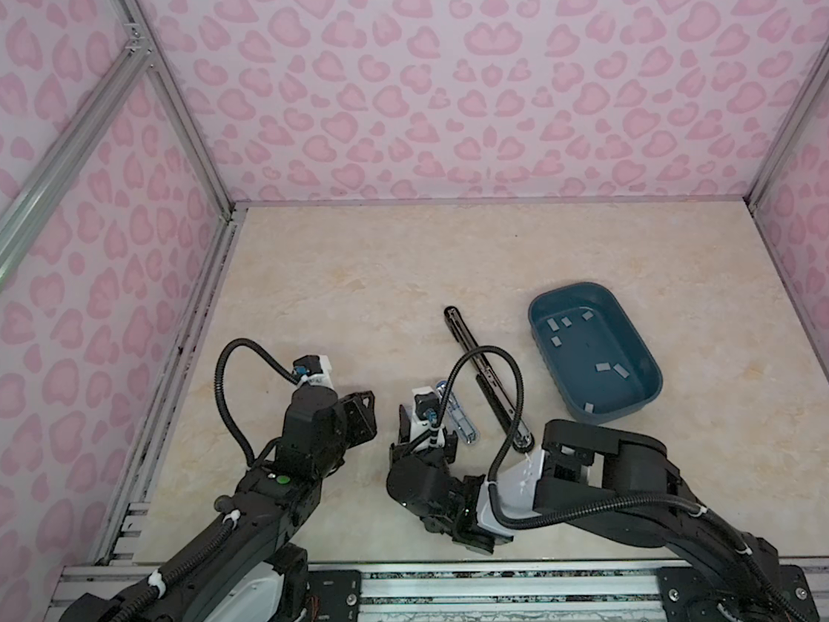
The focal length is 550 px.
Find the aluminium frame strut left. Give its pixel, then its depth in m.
(129, 55), 0.911 m
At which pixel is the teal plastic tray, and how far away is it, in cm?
(581, 319), 103.1 cm
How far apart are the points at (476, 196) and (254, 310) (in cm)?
52.9
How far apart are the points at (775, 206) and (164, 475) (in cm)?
128.3
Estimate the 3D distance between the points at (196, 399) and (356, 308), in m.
0.312
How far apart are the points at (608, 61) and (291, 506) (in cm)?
87.8
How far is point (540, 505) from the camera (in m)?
0.530
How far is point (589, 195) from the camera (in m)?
1.260
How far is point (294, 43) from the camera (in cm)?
98.7
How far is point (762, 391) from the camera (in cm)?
94.4
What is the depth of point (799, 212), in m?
1.130
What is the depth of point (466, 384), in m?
0.959
